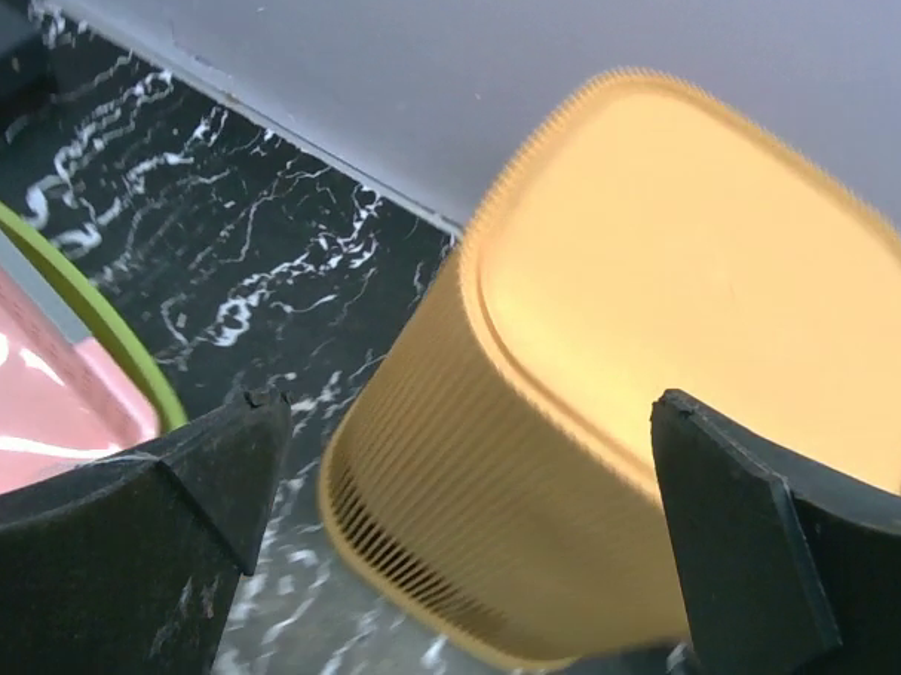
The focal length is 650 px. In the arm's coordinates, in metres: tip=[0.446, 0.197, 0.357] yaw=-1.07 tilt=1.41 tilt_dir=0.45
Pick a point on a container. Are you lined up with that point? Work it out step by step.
Container: at (671, 263)
Where the gripper would land, going straight down: (325, 599)
Gap right in the image ≈ 0.093 m
Gap up in the image ≈ 0.087 m
Image right, in the arm's axes = (cos(yaw), sin(yaw)) = (cos(-1.07), sin(-1.07)) = (0.480, -0.877)
Image up, in the arm's axes = (-sin(yaw), cos(yaw)) = (0.877, 0.480)
Move = gap right × image right + gap up × image up = 0.093 × (0.480, -0.877) + 0.087 × (0.877, 0.480) = (0.121, -0.040) m
Goal = tip + move = (0.446, 0.197) + (0.121, -0.040) = (0.567, 0.157) m
Distance to move = √(0.121² + (-0.040)²) = 0.127 m
Lined up (within 0.02 m)? 0.127 ≥ 0.02, so no
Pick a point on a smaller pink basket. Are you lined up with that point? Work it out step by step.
Smaller pink basket: at (6, 401)
Where the gripper would land, going straight down: (325, 599)
Gap right in the image ≈ -0.200 m
Gap up in the image ≈ 0.095 m
Image right, in the arm's axes = (cos(yaw), sin(yaw)) = (cos(-1.07), sin(-1.07)) = (0.480, -0.877)
Image up, in the arm's axes = (-sin(yaw), cos(yaw)) = (0.877, 0.480)
Move = gap right × image right + gap up × image up = -0.200 × (0.480, -0.877) + 0.095 × (0.877, 0.480) = (-0.013, 0.221) m
Goal = tip + move = (0.446, 0.197) + (-0.013, 0.221) = (0.433, 0.418) m
Distance to move = √((-0.013)² + 0.221²) = 0.221 m
Lined up (within 0.02 m)? 0.221 ≥ 0.02, so no
